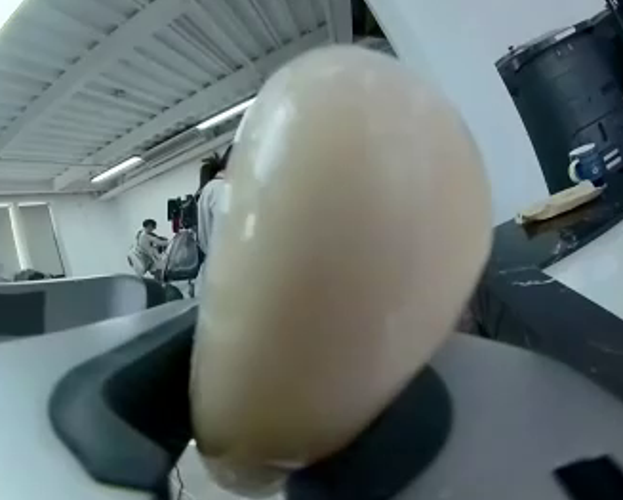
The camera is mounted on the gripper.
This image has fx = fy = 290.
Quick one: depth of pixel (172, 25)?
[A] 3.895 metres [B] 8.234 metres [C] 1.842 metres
C
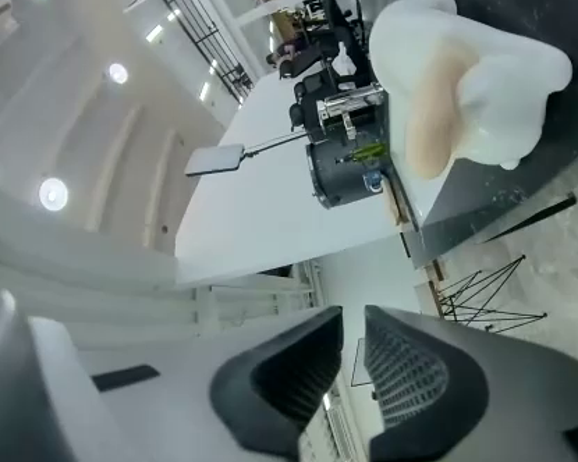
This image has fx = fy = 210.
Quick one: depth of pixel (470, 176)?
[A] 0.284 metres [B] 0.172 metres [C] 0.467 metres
B
